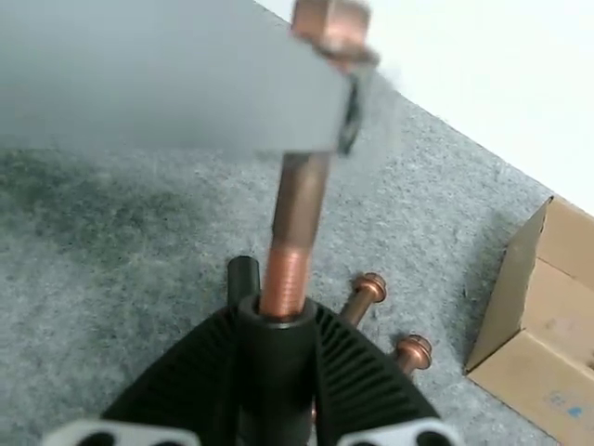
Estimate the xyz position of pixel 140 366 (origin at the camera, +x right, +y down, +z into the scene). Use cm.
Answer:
(-7.6, 6.5, 19.1)

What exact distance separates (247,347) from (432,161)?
33.5cm

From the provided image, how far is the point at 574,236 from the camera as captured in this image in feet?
1.005

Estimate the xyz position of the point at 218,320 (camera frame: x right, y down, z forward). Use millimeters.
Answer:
(-24, 26, 112)

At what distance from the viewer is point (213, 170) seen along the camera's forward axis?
0.298 meters

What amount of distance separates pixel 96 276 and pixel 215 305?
0.203ft

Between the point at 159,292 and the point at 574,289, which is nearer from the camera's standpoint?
the point at 159,292

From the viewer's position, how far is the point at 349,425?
7.9 centimetres

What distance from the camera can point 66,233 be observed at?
22.9 cm

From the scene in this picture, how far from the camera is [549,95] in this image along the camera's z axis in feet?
1.283

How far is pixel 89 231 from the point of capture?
0.234m

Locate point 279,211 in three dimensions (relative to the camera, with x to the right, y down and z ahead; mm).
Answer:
(-6, -3, 98)

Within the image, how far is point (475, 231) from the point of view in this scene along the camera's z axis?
0.336 metres

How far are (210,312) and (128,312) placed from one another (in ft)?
0.129

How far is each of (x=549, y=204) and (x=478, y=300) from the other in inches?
3.61

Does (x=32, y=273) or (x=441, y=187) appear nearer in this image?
(x=32, y=273)

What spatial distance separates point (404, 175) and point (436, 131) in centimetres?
10.5

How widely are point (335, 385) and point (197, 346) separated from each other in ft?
0.113

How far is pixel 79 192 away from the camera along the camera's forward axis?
0.251 m

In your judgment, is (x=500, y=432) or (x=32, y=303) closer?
(x=32, y=303)

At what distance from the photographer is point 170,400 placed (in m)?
0.082

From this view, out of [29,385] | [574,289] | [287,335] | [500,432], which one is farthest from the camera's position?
[574,289]

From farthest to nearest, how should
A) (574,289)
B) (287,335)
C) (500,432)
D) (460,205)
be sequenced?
(460,205) > (574,289) > (500,432) > (287,335)
